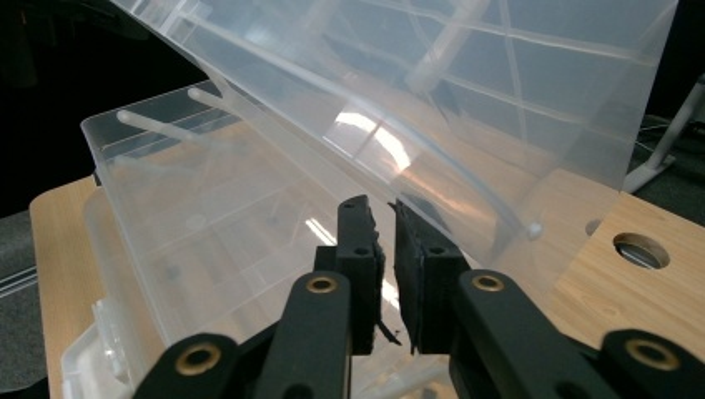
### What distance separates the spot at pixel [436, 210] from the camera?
0.091 m

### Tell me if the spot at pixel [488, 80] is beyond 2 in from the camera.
yes

